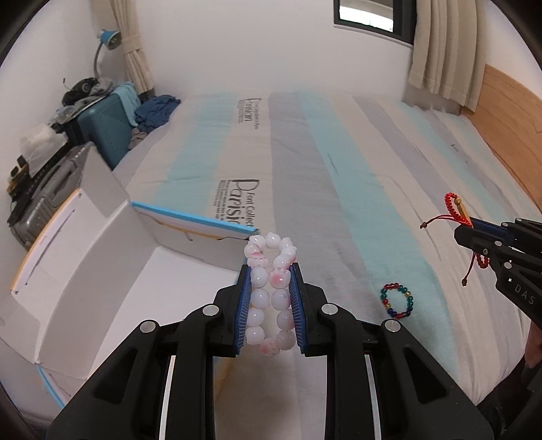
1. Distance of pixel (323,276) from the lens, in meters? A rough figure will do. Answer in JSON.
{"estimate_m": 0.32}
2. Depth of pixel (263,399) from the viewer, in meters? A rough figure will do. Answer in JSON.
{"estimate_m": 0.20}
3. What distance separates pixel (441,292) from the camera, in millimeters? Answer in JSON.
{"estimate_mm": 271}
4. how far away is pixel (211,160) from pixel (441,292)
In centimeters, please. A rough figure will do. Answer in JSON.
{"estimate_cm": 66}
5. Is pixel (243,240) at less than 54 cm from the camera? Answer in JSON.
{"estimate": true}
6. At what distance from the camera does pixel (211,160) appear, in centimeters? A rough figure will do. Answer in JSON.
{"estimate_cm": 58}
